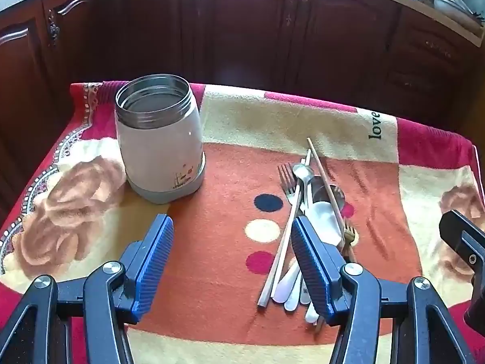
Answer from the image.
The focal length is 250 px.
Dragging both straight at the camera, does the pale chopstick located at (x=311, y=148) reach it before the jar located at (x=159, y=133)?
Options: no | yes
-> no
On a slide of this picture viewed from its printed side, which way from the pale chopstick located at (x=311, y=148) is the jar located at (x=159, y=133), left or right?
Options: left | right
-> left
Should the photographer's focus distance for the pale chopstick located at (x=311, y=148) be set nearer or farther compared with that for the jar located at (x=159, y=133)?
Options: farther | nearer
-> farther
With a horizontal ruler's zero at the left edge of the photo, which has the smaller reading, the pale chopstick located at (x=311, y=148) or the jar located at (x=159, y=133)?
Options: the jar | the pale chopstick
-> the jar
